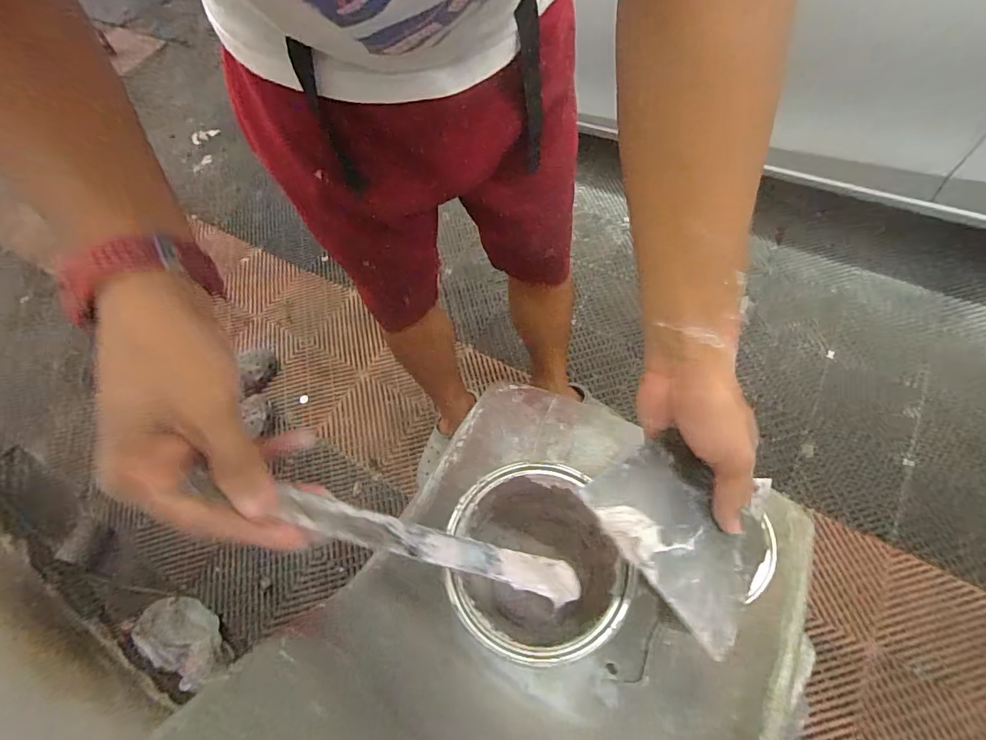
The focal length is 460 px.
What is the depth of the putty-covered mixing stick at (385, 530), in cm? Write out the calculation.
Opposite edges: (191, 476), (581, 588)
Physical size ≈ 27.5 cm
Size in pixels = √((581 − 191)² + (588 − 476)²) = 406 px
Depth = focal length × physical size ÷ size in pixels = 460 × 27.5 ÷ 406 = 31.2 cm
